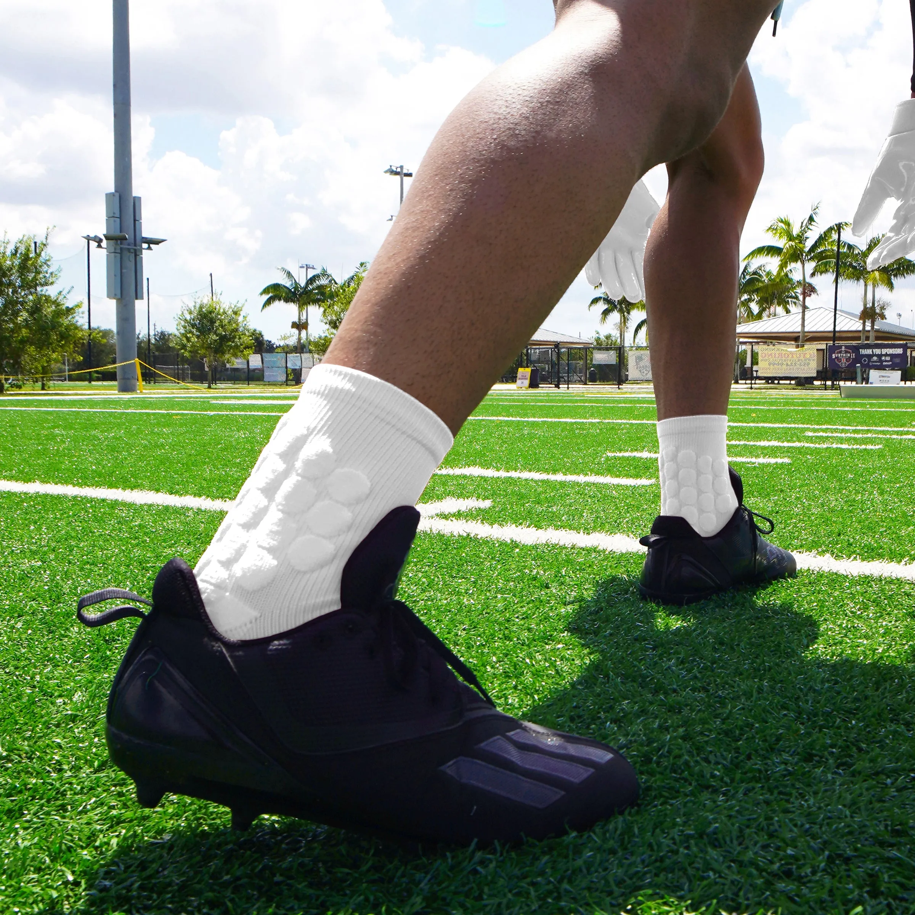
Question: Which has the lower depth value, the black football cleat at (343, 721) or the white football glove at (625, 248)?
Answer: The black football cleat

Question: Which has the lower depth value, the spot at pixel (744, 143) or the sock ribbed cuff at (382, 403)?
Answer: The sock ribbed cuff at (382, 403)

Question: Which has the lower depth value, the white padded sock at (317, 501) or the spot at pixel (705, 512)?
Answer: The white padded sock at (317, 501)

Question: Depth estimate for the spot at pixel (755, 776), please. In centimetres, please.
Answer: 77.6 cm

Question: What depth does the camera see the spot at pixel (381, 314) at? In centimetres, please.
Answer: 72.4 cm

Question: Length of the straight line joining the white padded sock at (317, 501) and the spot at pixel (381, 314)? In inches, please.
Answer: 4.3 in

